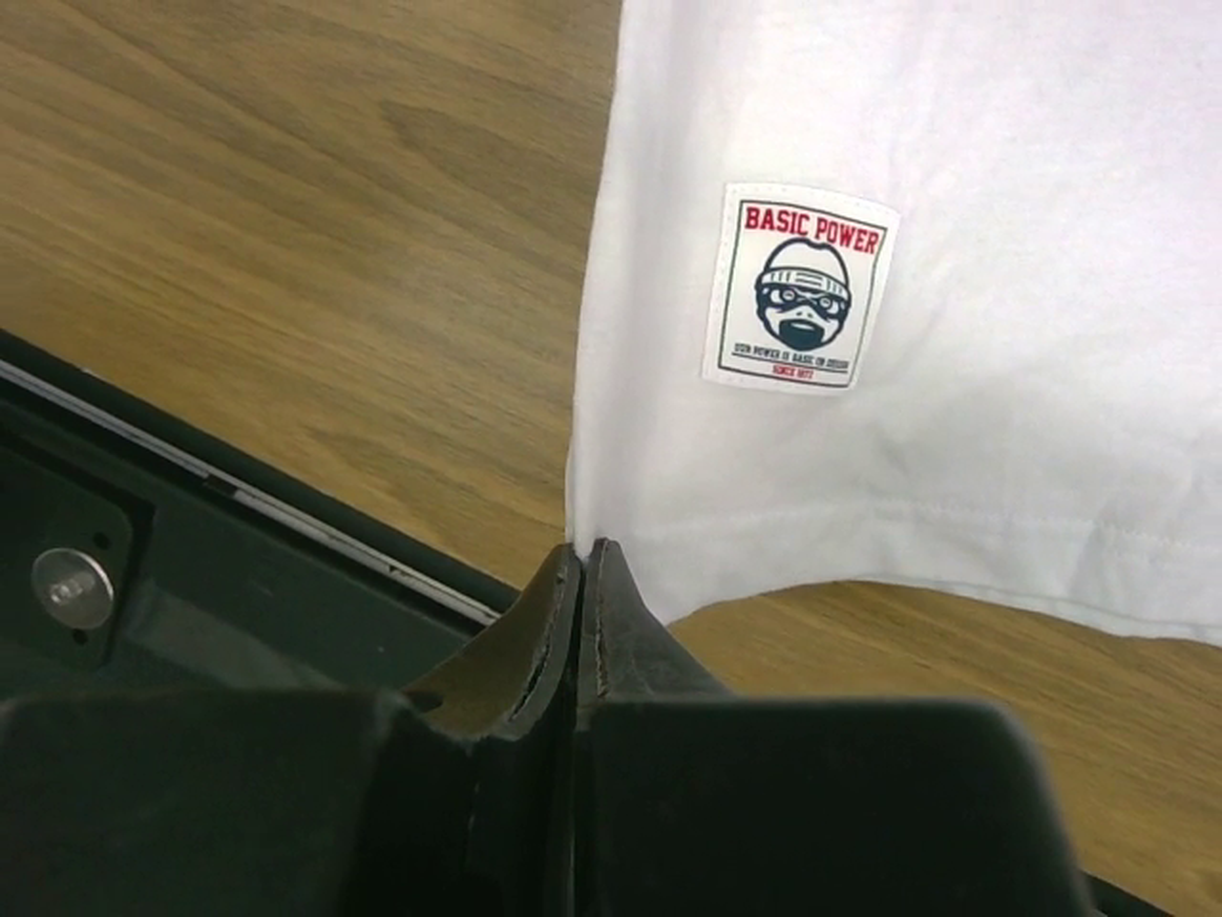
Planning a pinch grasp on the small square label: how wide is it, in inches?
1.5 inches wide.
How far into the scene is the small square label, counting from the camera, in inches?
It's about 6.6 inches away.
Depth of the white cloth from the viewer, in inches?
Roughly 7.0 inches.
